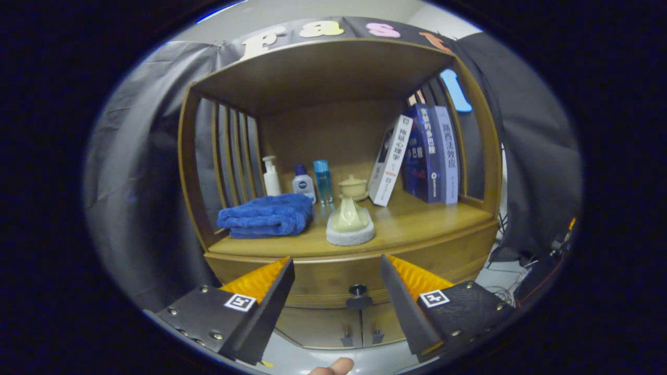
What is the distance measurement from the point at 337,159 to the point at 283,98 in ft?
0.914

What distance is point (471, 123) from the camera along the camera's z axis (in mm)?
536

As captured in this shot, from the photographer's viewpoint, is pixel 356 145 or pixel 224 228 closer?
pixel 224 228

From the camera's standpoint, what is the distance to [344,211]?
0.250 metres

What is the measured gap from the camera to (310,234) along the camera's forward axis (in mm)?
287

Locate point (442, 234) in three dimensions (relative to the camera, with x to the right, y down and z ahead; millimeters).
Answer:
(158, 68, 214)

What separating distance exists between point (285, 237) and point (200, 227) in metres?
0.163

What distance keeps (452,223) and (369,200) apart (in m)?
0.247

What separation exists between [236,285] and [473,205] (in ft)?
1.303

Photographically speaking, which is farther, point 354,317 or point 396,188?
point 396,188

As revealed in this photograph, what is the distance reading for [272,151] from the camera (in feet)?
1.750

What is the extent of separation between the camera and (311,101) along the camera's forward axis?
45.5 centimetres

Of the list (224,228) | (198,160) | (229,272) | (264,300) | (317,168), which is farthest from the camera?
(198,160)

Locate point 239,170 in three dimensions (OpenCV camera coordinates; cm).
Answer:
(-25.3, -7.3, 39.1)

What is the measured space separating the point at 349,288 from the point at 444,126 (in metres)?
0.391

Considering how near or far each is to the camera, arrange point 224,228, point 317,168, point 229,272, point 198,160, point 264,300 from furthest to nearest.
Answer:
point 198,160, point 317,168, point 224,228, point 229,272, point 264,300

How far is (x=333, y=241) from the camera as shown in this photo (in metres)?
0.236

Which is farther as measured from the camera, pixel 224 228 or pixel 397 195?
pixel 397 195

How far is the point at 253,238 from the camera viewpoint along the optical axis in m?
0.280

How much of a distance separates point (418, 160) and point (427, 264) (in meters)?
0.273

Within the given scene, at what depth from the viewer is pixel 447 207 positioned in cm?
30.2

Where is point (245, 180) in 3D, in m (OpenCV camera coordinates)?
(-0.249, -0.044, 0.415)

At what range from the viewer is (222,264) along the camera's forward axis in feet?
0.713
